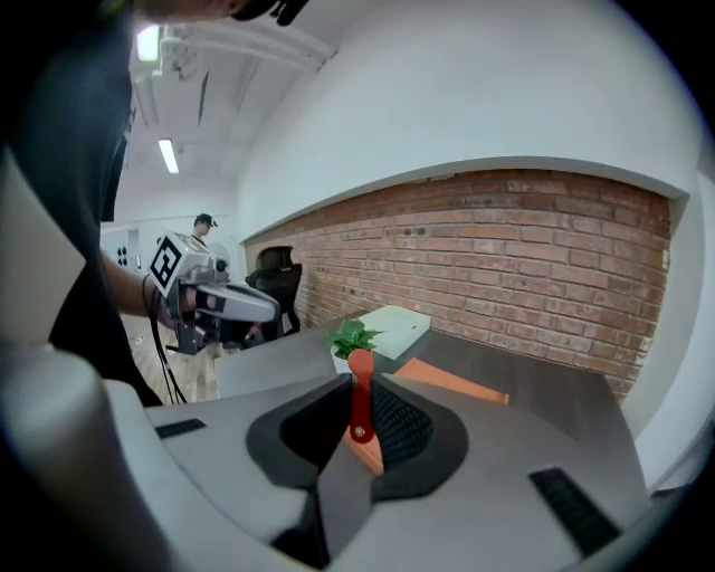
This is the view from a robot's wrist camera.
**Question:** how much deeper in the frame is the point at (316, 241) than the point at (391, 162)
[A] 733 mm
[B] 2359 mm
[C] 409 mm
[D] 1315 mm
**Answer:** [A] 733 mm

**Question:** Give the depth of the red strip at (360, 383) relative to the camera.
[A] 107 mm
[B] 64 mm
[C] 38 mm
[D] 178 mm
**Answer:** [A] 107 mm

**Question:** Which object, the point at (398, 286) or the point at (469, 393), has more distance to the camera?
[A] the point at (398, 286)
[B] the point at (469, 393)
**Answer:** [A] the point at (398, 286)

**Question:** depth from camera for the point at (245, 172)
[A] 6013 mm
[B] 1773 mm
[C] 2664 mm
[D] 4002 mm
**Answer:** [C] 2664 mm

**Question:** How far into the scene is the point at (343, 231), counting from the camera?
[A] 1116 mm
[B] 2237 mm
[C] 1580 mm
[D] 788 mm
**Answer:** [A] 1116 mm

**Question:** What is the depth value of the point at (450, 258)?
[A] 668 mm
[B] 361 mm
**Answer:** [A] 668 mm

